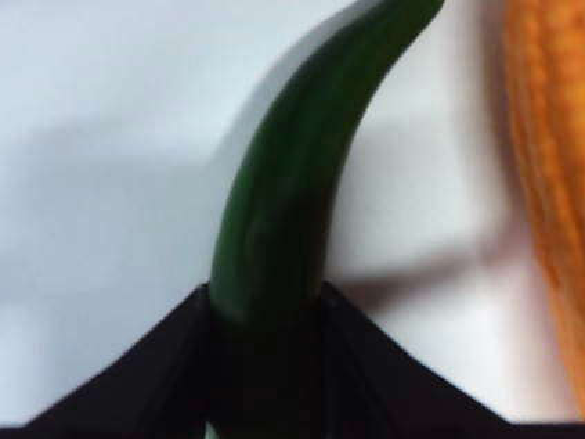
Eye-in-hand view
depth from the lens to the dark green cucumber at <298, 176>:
11.7 cm
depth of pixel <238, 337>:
11.2 cm
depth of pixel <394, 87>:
14.2 cm
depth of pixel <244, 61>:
13.7 cm
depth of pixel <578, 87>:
10.5 cm
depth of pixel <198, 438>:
11.4 cm
